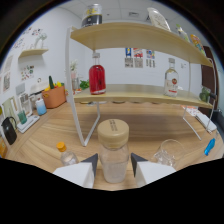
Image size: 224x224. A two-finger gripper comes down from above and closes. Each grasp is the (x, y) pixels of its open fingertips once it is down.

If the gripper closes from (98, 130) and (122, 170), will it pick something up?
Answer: Yes

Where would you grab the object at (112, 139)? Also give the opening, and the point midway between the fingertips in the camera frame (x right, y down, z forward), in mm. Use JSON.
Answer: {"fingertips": [[91, 146], [135, 144]], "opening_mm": 59, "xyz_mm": [2, 45, 110]}

